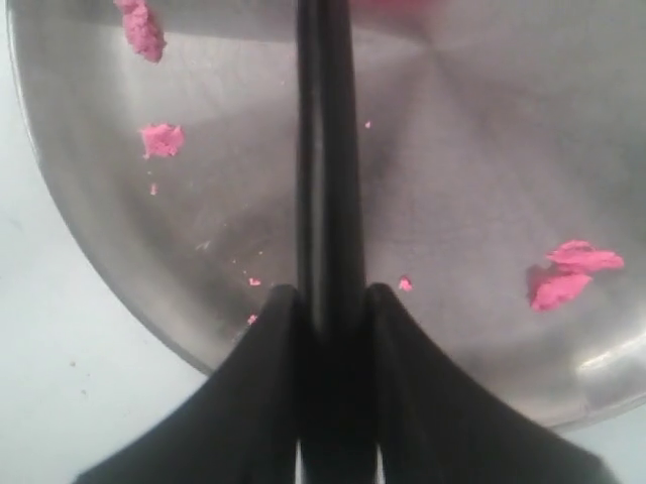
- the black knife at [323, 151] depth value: 10.8 centimeters
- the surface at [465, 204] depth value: 16.5 centimeters
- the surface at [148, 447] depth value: 6.2 centimeters
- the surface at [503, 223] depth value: 16.5 centimeters
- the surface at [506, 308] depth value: 16.9 centimeters
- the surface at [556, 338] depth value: 16.9 centimeters
